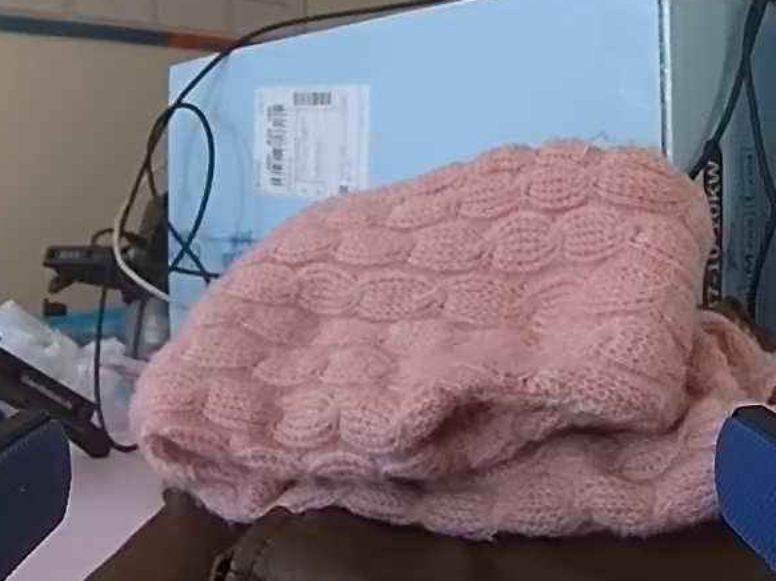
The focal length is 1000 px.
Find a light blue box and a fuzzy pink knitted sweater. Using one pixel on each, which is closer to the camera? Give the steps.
Light blue box: pixel (626, 55), depth ≈ 46.5 cm
Fuzzy pink knitted sweater: pixel (470, 349), depth ≈ 30.3 cm
Comparison: 30.3 < 46.5
Answer: fuzzy pink knitted sweater
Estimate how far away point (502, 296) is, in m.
0.33
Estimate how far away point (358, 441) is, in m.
0.29
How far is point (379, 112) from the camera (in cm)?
60.5
